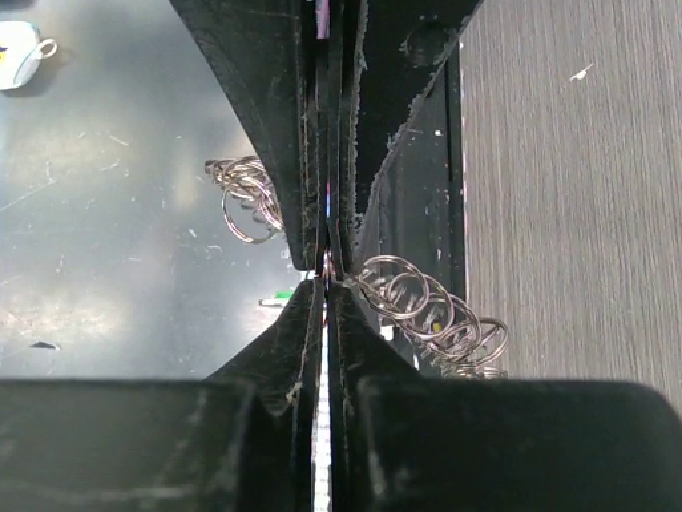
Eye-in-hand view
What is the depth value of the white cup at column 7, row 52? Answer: The camera is 482 mm from the white cup at column 7, row 52.
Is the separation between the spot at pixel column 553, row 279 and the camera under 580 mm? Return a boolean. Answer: True
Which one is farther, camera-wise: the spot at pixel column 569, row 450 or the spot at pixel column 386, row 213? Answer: I think the spot at pixel column 386, row 213.
